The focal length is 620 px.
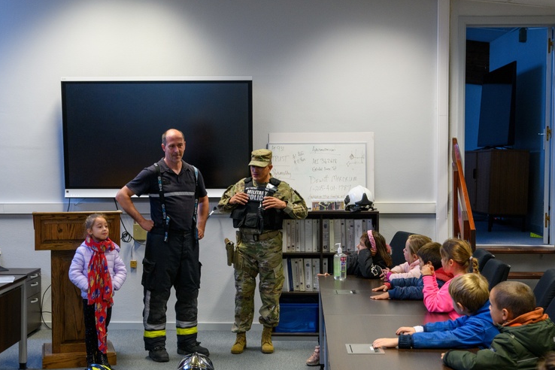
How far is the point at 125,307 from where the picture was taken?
5908mm

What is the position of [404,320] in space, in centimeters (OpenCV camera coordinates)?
(67, 72, 328)

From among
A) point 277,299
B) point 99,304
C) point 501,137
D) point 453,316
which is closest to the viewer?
point 453,316

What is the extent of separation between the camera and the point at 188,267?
4833mm

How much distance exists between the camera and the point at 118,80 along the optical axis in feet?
18.9

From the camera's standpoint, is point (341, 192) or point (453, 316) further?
point (341, 192)

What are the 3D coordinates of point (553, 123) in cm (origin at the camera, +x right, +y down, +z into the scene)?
(261, -58, 596)

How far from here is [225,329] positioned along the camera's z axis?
5.91m

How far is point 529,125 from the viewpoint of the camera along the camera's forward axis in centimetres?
772

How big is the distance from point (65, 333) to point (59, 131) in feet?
6.83

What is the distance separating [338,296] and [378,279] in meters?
0.78

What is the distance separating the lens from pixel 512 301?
2417mm

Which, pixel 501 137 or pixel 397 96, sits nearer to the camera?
pixel 397 96

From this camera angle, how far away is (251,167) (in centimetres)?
516

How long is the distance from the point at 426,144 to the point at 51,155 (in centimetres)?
355

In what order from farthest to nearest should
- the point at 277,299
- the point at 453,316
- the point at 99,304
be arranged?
the point at 277,299
the point at 99,304
the point at 453,316

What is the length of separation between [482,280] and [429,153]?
320cm

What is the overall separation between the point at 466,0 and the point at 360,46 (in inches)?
41.4

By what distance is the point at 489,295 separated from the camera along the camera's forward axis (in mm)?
2811

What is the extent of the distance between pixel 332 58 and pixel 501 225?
3961 millimetres

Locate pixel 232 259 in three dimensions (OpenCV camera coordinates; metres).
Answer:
(-0.37, 0.62, 5.19)

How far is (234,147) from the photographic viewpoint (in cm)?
580
